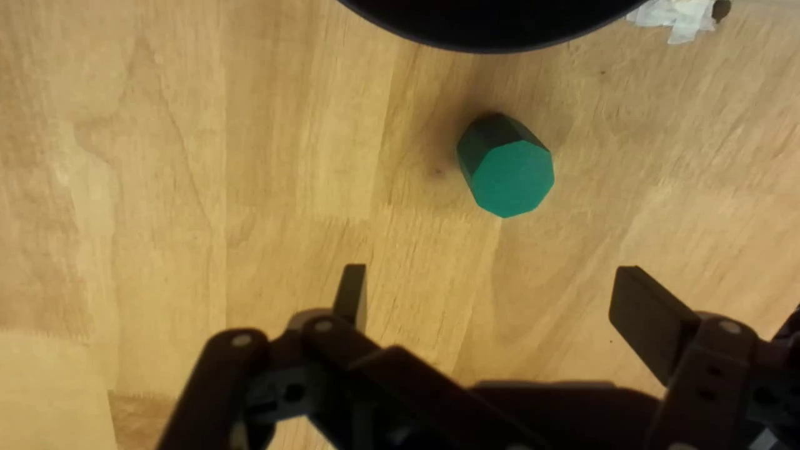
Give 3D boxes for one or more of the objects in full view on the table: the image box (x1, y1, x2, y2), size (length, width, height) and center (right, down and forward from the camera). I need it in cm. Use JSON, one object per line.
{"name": "green octagonal block", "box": [457, 114, 554, 218], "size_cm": [3.8, 3.7, 3.9], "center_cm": [4.9, -3.2, 22.2]}

